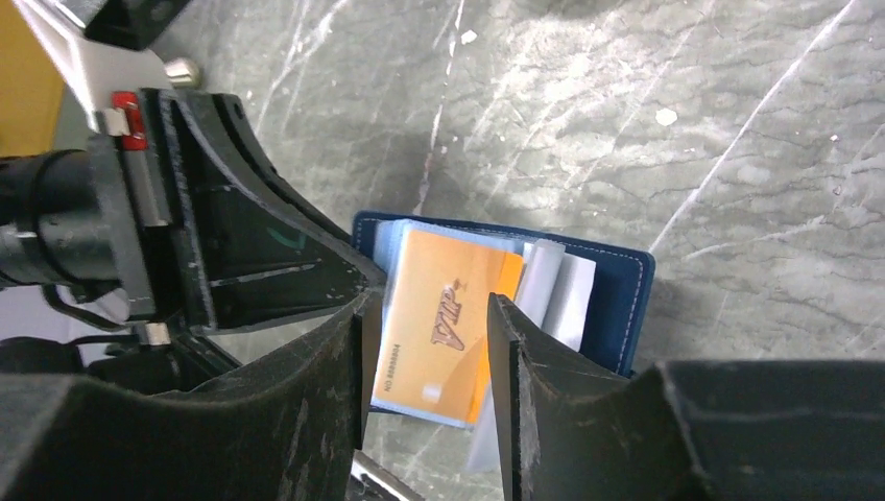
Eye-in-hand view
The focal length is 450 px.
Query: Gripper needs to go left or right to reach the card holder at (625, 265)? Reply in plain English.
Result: Right, that's it.
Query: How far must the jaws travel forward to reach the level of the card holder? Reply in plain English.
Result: About 1.2in.
